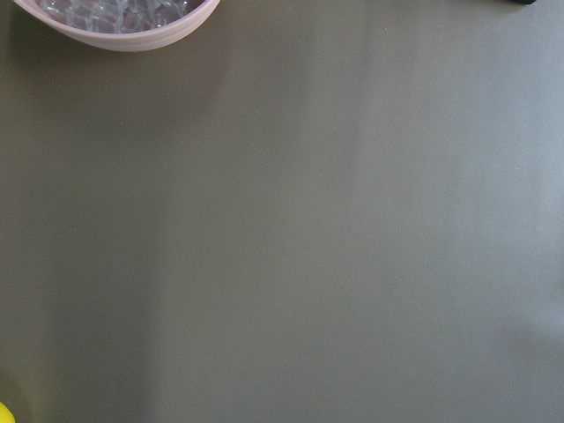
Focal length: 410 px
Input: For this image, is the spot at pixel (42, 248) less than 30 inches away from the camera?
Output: yes
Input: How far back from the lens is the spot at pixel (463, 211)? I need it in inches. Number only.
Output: 16.5
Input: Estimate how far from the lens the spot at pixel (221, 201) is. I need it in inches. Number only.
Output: 15.2
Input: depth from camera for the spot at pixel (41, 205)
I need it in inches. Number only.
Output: 14.3
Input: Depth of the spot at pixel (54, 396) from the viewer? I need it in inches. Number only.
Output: 14.0
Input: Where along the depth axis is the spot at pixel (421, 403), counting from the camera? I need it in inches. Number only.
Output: 15.8
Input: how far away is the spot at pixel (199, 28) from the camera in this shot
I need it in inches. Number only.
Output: 15.4
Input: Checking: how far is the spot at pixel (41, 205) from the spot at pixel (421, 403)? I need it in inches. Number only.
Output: 15.9
